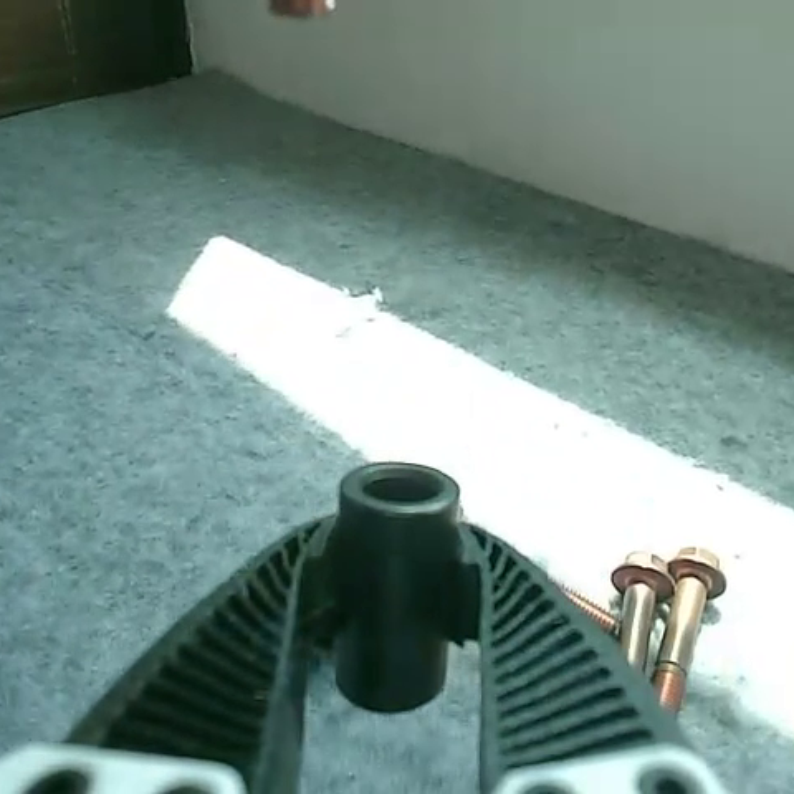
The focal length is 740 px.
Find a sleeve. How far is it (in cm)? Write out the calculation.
Location: (396, 583)
Endpoints: (399, 463), (399, 712)
Span in pixels = 712 − 463 = 249 px
Actual span ≈ 3.9 cm
Distance = focal length × actual span / span in pixels = 740 × 3.9 / 249 = 11.6 cm
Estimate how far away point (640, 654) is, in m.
0.23
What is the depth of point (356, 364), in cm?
35.4
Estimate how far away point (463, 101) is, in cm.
53.9
